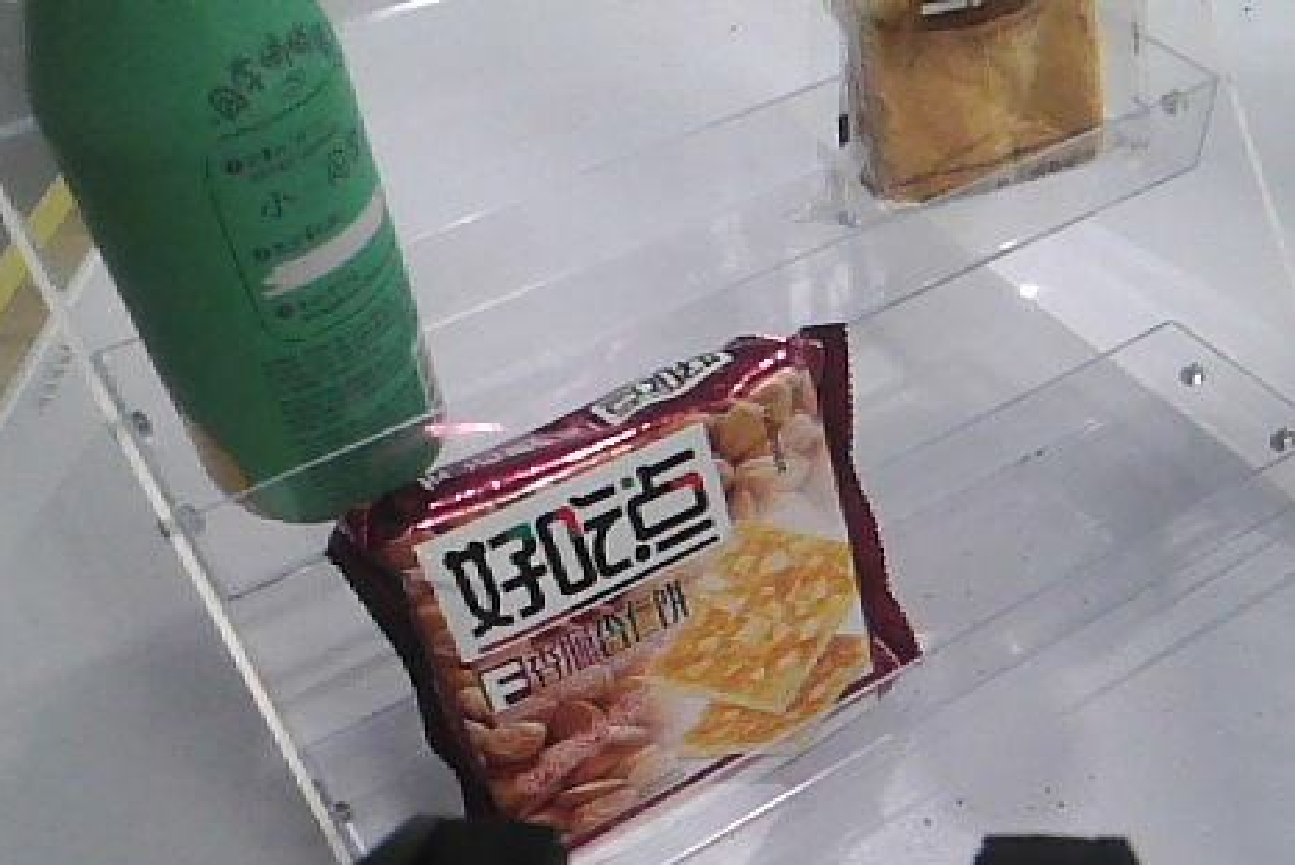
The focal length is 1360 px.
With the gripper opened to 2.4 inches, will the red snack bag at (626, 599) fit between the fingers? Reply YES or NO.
NO
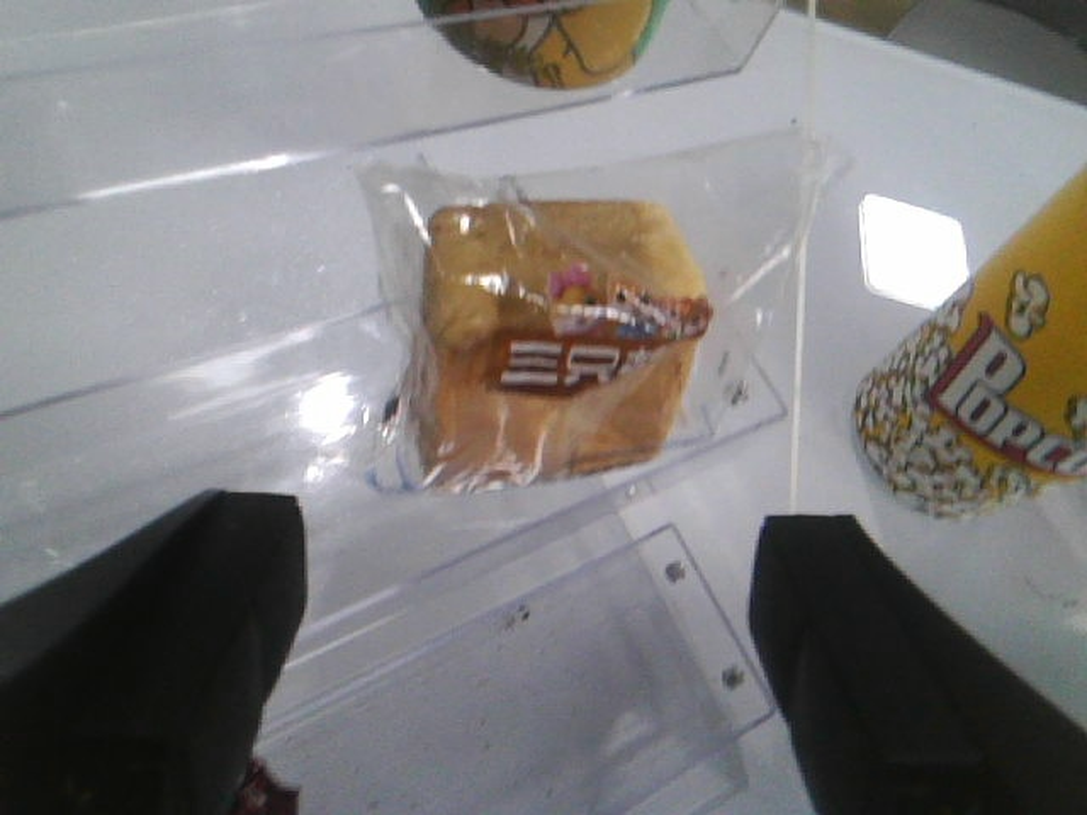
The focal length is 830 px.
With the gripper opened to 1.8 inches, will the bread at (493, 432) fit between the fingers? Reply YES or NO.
NO
